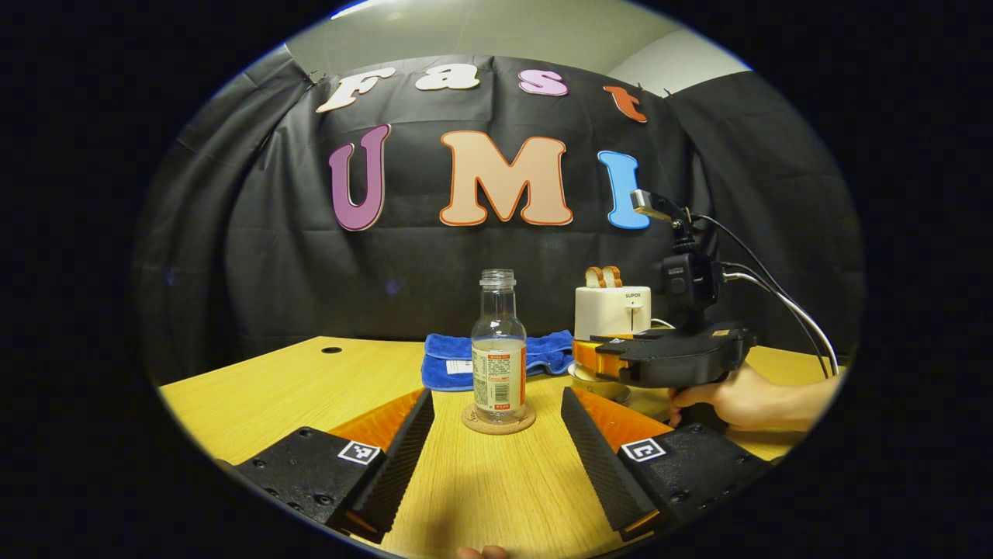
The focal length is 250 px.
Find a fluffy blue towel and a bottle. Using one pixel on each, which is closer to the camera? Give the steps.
Fluffy blue towel: at (446, 367), depth ≈ 45.7 cm
Bottle: at (498, 331), depth ≈ 27.0 cm
Comparison: 27.0 < 45.7
Closer to the camera: bottle
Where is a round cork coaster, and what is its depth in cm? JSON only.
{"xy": [484, 428], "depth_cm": 26.9}
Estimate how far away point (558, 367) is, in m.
0.441
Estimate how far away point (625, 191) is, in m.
0.688
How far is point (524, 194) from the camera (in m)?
0.656
